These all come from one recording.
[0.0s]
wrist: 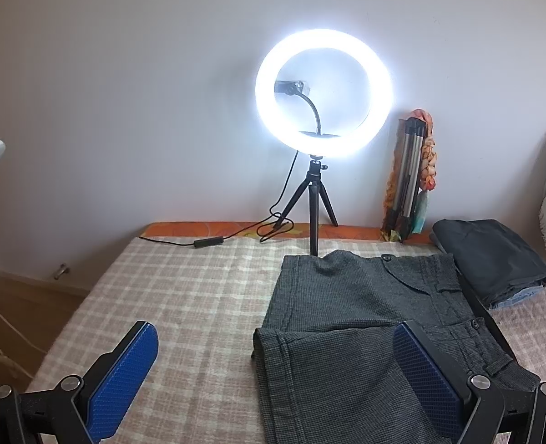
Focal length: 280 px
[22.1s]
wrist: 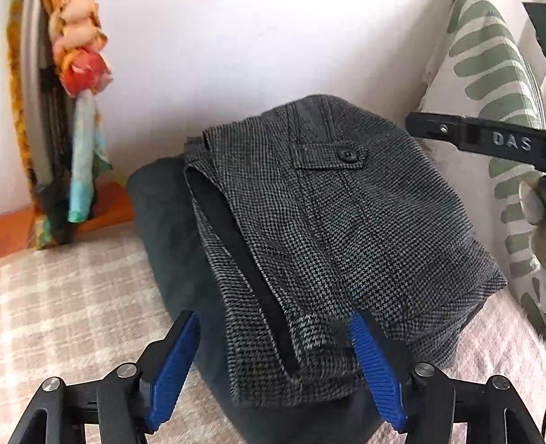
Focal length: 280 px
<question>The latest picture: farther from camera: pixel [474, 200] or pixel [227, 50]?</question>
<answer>Pixel [474, 200] lies farther out.</answer>
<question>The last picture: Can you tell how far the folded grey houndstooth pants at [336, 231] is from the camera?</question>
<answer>Somewhere near 0.18 meters.</answer>
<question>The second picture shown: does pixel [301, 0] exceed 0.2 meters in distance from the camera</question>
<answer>yep</answer>
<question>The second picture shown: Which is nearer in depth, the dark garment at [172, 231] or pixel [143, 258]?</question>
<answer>It's the dark garment at [172, 231].</answer>
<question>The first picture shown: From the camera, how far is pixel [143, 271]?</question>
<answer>Pixel [143, 271] sits about 0.55 meters away.</answer>
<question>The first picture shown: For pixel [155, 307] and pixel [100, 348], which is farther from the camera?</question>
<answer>Probably pixel [155, 307].</answer>
